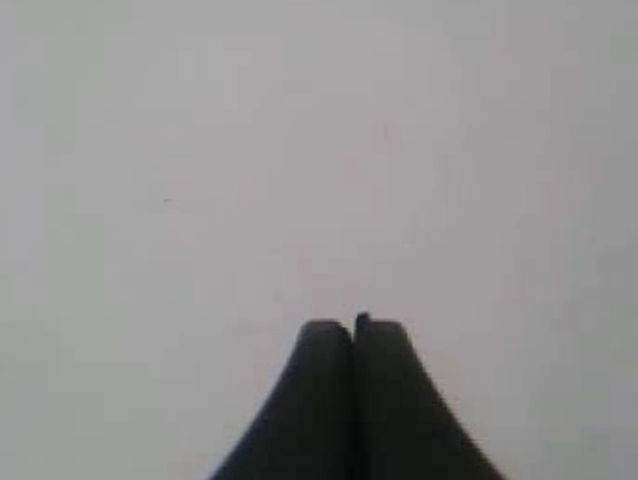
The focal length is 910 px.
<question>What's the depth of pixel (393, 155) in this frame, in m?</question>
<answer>The camera is 0.331 m from pixel (393, 155).</answer>
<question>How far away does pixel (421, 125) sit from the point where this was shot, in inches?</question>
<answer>Roughly 13.4 in from the viewpoint.</answer>
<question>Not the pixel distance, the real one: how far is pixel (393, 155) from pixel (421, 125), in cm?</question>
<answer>Straight line: 1.9 cm.</answer>
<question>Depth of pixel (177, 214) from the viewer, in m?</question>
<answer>About 0.322 m.</answer>
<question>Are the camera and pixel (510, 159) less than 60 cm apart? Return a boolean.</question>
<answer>True</answer>
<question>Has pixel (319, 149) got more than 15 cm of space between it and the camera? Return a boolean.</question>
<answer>True</answer>
